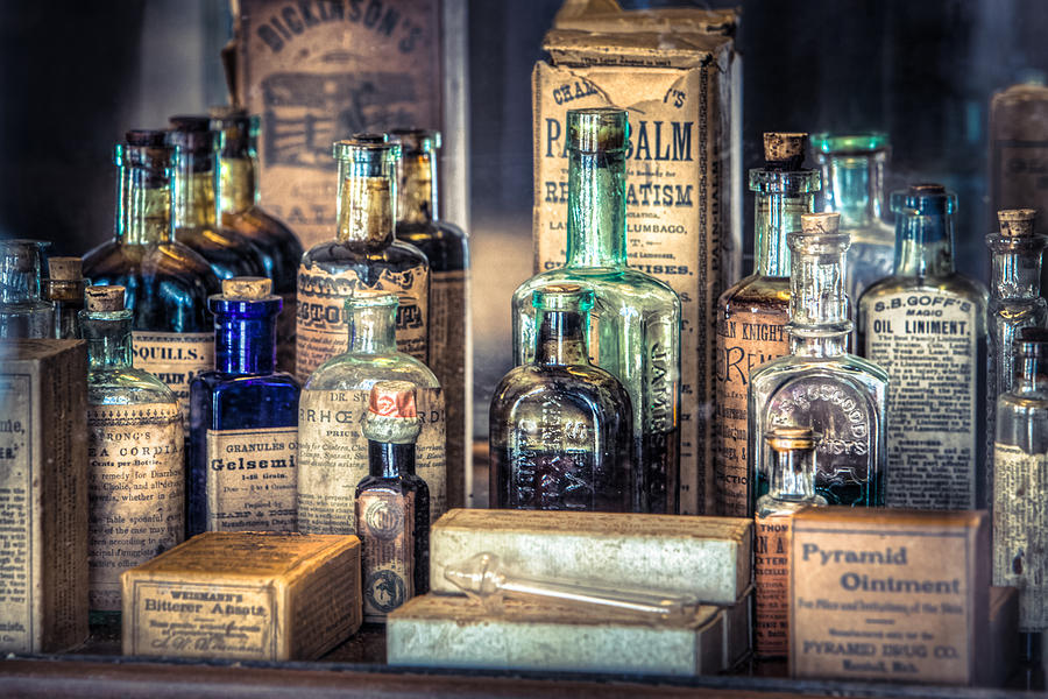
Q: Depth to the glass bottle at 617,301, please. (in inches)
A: Around 35.9 in
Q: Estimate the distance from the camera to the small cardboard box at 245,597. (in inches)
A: Around 31.8 in
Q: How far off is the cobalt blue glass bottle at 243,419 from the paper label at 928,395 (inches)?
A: Around 10.6 in
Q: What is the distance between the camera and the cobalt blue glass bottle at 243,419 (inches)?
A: Around 35.2 in
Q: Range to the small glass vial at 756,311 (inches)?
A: Around 35.9 in
